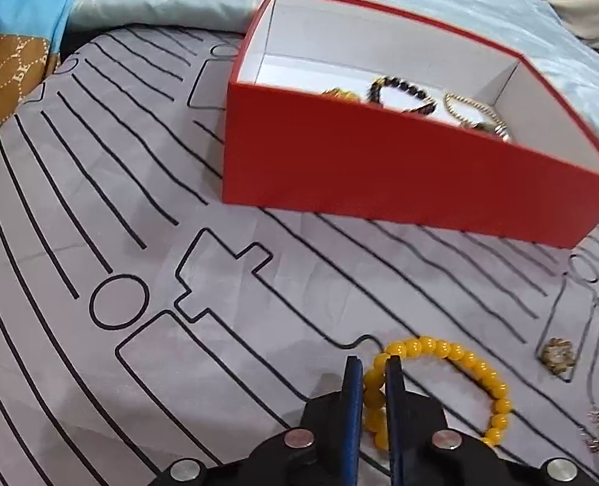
[INFO] the surface at x=127, y=267 ↔ the surface at x=148, y=93 distance: 5.5 inches
[INFO] the surface at x=369, y=139 ↔ the surface at x=565, y=288 distance: 6.0 inches
[INFO] the surface at x=526, y=184 ↔ the surface at x=477, y=86 distance: 7.5 inches
[INFO] how much farther the surface at x=148, y=93 is than the surface at x=369, y=139: 3.2 inches
[INFO] further back: the surface at x=377, y=470 or the surface at x=127, y=267: the surface at x=127, y=267
[INFO] the surface at x=565, y=288 distance to camera: 7.1 inches
